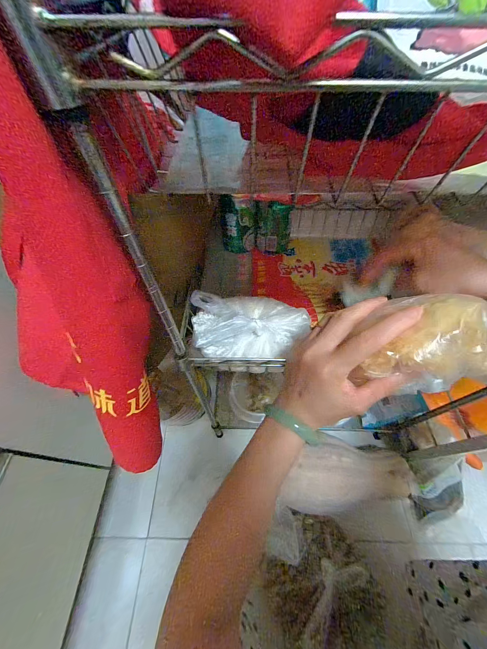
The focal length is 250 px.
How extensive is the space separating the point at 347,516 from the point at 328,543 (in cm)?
7.6

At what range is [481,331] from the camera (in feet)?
0.572

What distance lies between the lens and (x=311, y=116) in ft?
0.607

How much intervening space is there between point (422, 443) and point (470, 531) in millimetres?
221

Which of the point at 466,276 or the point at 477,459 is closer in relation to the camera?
the point at 466,276

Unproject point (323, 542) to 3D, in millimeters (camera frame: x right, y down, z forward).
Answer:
(162, 444, 504)

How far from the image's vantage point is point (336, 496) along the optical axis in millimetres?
482

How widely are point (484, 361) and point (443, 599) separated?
46.7cm

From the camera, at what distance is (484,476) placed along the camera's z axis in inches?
23.39

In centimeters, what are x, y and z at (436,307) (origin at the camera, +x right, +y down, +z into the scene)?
(15.3, -1.4, 19.6)

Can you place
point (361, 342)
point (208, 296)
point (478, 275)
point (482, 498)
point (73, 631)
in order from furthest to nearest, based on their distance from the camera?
1. point (482, 498)
2. point (73, 631)
3. point (208, 296)
4. point (478, 275)
5. point (361, 342)

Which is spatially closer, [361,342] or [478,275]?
[361,342]

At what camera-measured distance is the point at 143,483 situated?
612 mm

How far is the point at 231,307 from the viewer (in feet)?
1.133

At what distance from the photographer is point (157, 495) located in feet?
1.966

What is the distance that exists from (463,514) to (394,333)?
67.7 centimetres

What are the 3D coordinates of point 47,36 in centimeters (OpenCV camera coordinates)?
(-6.6, -9.7, 8.3)

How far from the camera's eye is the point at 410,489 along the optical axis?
527mm

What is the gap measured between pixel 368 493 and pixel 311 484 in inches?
5.97

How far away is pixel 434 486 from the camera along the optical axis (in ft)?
1.728

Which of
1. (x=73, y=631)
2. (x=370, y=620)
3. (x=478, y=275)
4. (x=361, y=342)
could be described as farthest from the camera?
(x=73, y=631)

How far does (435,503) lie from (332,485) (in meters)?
0.275
